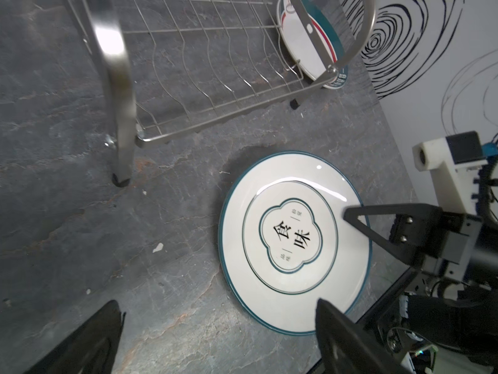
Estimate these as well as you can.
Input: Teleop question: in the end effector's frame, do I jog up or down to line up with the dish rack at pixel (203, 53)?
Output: up
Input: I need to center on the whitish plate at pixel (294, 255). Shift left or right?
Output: right
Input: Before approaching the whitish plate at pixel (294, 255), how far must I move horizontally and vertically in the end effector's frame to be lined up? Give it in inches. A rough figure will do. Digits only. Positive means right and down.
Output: (4, 4)
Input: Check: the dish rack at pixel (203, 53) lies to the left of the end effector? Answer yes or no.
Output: yes
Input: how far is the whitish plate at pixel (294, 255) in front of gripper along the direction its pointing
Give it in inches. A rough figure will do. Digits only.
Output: 6
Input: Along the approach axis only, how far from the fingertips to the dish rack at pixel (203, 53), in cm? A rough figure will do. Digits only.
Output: 29
